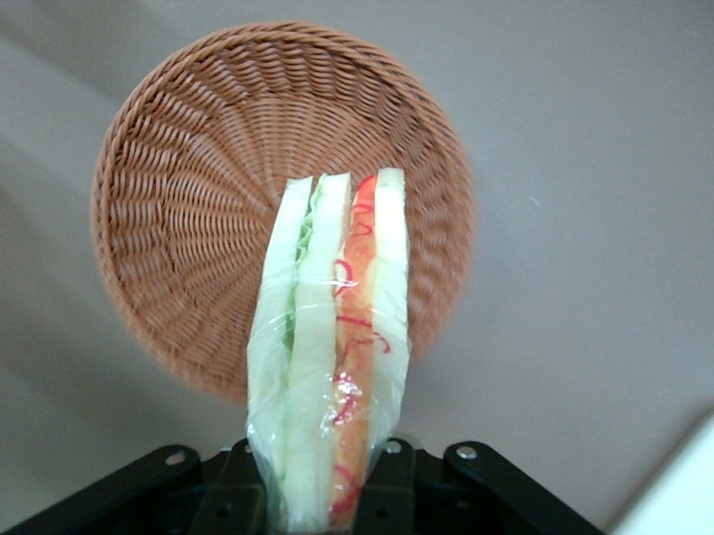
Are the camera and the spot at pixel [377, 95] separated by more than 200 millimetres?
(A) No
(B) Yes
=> B
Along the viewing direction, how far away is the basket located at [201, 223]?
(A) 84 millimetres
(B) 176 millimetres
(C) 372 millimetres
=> C
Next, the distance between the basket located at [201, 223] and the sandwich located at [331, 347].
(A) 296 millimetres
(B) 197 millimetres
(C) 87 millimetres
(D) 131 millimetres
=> A
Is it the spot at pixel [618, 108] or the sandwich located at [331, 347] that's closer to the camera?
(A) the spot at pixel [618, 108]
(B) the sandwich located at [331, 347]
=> B
